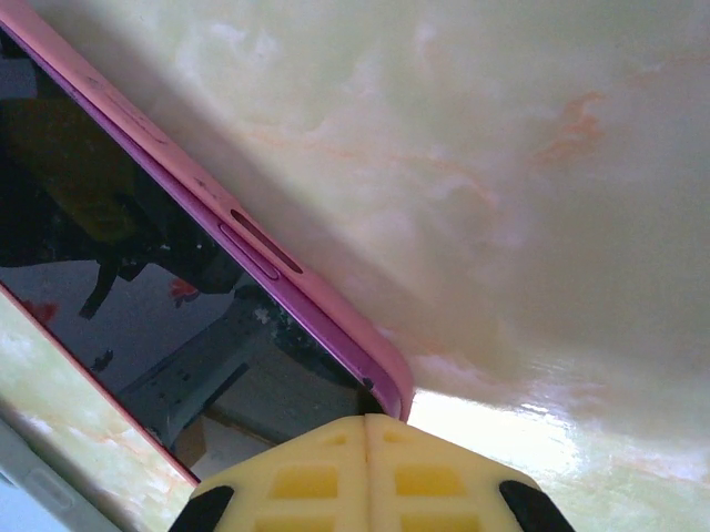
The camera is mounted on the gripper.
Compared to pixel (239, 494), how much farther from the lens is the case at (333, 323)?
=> Just about 35 millimeters.
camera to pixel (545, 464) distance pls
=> Pixel (545, 464) sits about 101 millimeters away.
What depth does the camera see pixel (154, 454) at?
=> Roughly 141 millimeters from the viewpoint.
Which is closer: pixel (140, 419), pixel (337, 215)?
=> It's pixel (337, 215).
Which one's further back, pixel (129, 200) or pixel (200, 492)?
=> It would be pixel (129, 200).
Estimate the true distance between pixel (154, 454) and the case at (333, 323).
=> 90 millimeters
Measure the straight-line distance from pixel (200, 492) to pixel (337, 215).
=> They're about 62 millimeters apart.
